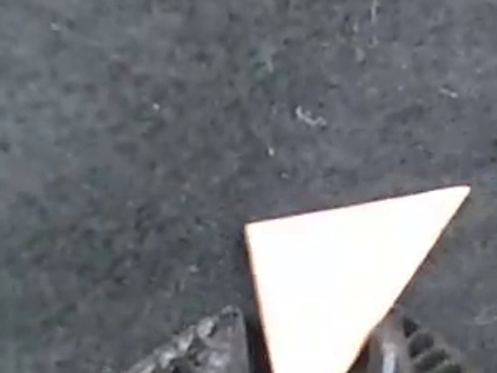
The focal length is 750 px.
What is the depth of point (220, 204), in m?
0.115
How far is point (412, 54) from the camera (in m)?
0.115
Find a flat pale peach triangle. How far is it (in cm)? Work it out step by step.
Location: (330, 273)
Endpoints: (244, 226), (381, 320)
Size in the image = sqrt((381 - 244)^2 + (320 - 226)^2) = 166 px
Real size: about 2.6 cm
Distance = focal length * real size / size in the image = 750 * 2.6 / 166 = 11.7 cm
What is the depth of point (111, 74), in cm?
11.1
